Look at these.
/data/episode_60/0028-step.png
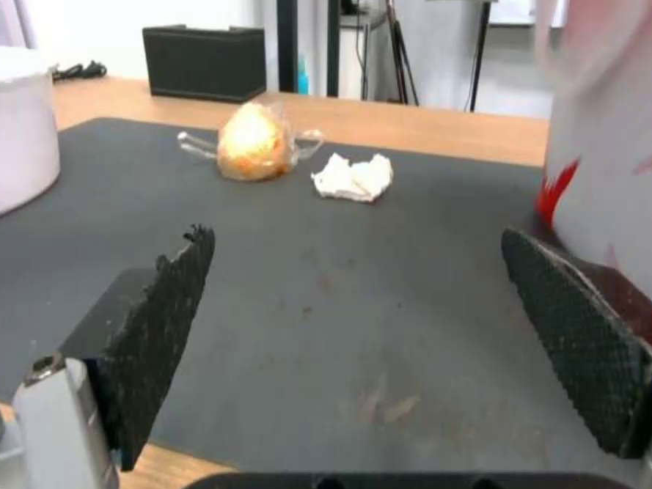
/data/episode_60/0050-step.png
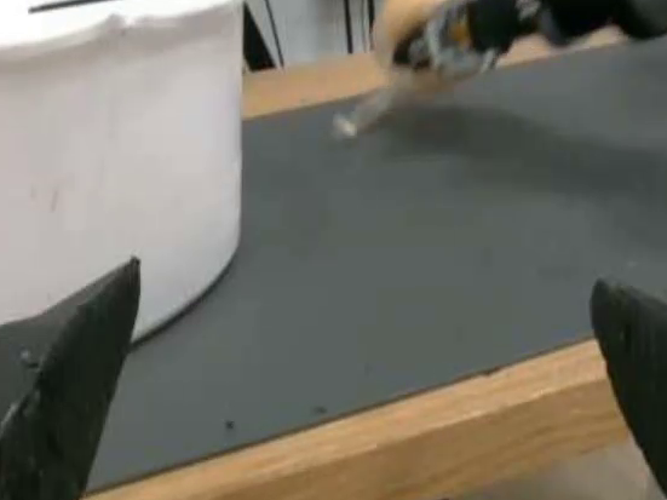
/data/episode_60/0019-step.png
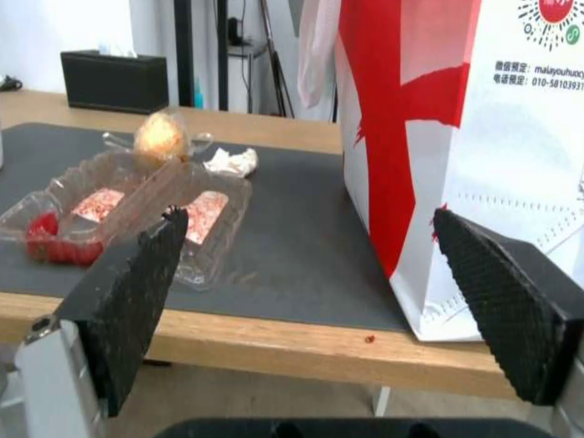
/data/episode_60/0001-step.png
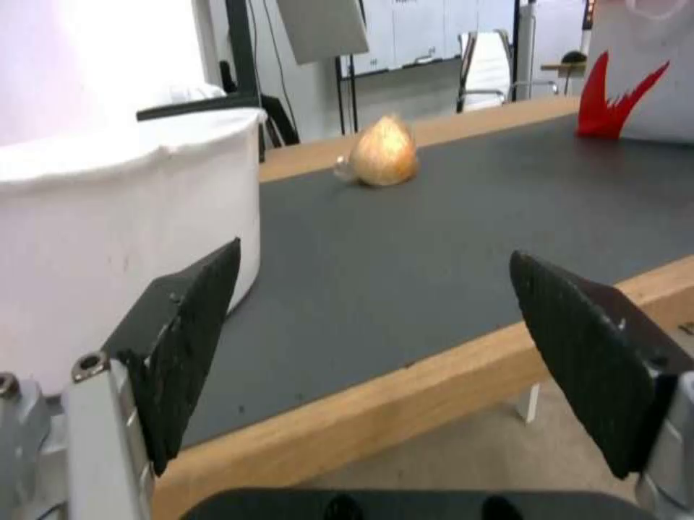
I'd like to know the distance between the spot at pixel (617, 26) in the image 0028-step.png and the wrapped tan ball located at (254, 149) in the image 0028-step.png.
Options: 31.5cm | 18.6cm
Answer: 31.5cm
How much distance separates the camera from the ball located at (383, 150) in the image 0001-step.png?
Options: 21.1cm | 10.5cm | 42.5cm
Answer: 42.5cm
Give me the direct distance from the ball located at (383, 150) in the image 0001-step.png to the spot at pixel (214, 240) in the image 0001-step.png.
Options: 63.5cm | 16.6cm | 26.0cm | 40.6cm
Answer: 26.0cm
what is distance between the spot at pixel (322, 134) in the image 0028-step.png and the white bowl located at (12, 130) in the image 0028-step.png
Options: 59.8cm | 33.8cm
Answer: 33.8cm
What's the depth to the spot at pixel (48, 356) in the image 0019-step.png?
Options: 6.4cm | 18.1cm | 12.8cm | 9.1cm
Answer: 6.4cm
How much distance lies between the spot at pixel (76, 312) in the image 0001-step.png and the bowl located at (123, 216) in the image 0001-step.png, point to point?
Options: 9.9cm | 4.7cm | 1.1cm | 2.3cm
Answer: 4.7cm
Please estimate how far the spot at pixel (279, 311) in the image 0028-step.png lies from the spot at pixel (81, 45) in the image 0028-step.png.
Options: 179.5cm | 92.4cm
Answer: 92.4cm
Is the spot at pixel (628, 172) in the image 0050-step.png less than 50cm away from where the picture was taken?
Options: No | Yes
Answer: Yes
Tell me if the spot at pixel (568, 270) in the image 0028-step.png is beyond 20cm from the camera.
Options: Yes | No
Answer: No
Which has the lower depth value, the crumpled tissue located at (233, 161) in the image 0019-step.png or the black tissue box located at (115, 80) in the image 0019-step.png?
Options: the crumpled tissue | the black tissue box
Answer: the crumpled tissue
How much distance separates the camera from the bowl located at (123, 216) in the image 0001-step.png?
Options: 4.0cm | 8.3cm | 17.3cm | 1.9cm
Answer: 17.3cm
